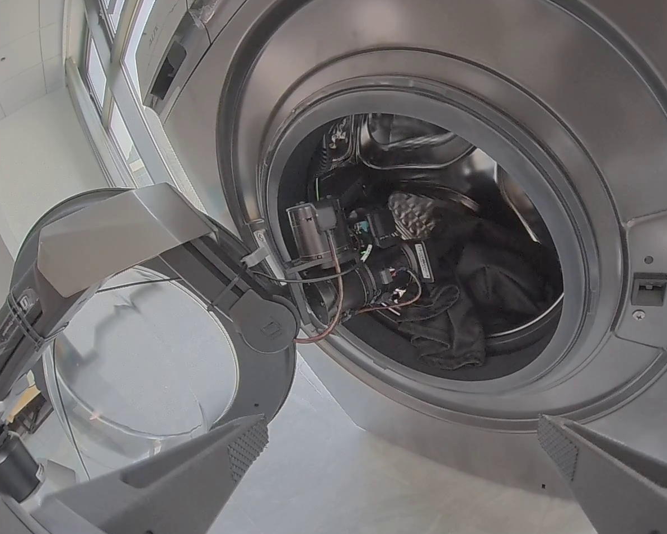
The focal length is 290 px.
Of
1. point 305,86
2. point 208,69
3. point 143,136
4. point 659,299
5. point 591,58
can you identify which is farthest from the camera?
point 143,136

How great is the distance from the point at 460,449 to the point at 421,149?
50.3 cm

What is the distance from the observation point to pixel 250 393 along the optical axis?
40.9 centimetres

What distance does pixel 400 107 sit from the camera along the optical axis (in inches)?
6.00

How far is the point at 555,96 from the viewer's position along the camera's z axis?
9.6 centimetres

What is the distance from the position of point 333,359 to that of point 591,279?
14.57 inches

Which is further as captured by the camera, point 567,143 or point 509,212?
point 509,212

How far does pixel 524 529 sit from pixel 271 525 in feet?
1.68

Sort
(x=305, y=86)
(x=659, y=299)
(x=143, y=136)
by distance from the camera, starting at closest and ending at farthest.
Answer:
(x=659, y=299) < (x=305, y=86) < (x=143, y=136)

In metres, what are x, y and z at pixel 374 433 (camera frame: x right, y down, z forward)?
(0.080, 0.372, 0.591)

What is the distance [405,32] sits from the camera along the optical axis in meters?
0.12

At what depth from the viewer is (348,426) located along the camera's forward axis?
66.0 cm

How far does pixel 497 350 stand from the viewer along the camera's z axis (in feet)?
0.92

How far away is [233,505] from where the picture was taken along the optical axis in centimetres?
59.5

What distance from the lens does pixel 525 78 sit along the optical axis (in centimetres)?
10.1

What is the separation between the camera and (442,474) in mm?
453

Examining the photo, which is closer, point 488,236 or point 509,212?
point 488,236

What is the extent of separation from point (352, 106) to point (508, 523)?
606 mm

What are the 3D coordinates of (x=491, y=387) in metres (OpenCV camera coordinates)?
(0.155, 0.124, 0.252)

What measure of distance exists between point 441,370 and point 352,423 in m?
0.44

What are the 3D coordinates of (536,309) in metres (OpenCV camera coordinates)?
(0.221, 0.047, 0.268)

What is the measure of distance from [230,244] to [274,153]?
14.2cm

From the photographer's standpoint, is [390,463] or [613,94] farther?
[390,463]
